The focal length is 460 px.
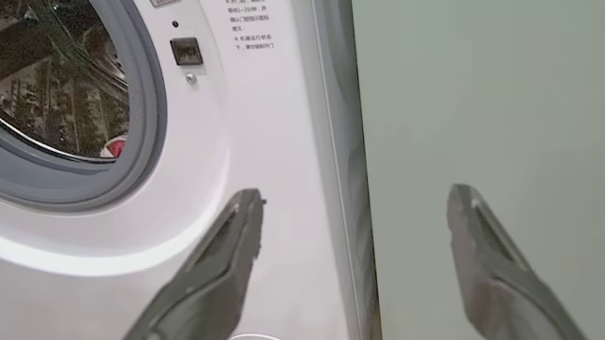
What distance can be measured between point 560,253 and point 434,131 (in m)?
0.17

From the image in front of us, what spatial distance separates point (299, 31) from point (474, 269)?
0.27 meters

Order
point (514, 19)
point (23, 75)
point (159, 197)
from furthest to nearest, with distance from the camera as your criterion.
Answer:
point (23, 75) > point (159, 197) > point (514, 19)

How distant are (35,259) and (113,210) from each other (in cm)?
14.2

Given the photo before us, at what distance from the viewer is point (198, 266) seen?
0.09m

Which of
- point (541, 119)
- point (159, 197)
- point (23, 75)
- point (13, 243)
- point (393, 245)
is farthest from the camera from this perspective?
point (23, 75)

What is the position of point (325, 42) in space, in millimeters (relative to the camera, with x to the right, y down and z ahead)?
(17, -95, 339)

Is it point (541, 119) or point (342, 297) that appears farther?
point (342, 297)

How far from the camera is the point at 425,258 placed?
437mm

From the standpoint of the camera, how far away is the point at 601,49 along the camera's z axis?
11.37 inches

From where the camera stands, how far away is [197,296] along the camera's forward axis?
7.8 centimetres

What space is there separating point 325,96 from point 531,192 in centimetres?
18.9

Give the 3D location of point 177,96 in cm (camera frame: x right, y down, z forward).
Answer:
(-10.6, -6.3, 40.0)

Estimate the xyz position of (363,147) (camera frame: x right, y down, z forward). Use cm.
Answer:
(5.7, -2.0, 42.1)

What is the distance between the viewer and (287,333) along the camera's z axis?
0.55 metres

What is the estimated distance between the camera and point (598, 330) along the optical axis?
45.2 cm

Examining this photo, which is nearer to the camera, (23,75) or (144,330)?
(144,330)

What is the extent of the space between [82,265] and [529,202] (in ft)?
1.60

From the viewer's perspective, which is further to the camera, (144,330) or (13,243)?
(13,243)

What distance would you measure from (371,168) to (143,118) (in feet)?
0.68

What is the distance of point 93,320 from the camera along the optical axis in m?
0.62

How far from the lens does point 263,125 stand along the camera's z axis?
1.234 ft

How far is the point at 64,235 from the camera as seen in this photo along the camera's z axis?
21.92 inches
